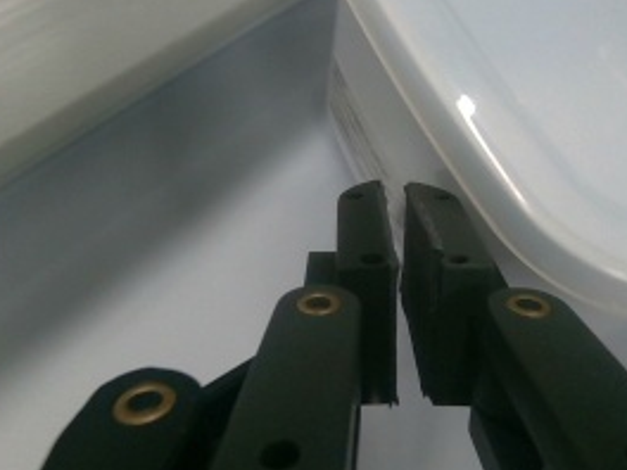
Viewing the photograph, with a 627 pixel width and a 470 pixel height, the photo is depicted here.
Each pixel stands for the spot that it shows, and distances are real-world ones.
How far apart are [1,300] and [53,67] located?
0.06m

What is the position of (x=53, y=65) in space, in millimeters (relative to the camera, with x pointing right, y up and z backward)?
(-70, 46, -146)

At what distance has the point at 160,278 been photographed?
0.451 feet

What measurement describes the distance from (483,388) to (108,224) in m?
0.11

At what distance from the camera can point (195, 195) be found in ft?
0.49

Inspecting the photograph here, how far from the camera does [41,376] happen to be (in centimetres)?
12.4

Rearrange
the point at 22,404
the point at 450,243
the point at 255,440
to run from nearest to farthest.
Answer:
the point at 255,440
the point at 450,243
the point at 22,404

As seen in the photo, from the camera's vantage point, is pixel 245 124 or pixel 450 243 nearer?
pixel 450 243

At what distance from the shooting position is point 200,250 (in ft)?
0.47

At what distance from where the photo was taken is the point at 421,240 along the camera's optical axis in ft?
0.31

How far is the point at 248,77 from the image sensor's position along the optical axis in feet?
0.56

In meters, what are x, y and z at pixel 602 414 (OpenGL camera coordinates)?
(0.031, -0.020, -0.053)

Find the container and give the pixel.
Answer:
[625,110]

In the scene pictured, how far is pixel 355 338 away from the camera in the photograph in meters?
0.07

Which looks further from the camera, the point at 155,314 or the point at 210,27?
the point at 210,27

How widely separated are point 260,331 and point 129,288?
1.38 inches

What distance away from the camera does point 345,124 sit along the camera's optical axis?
0.518 ft
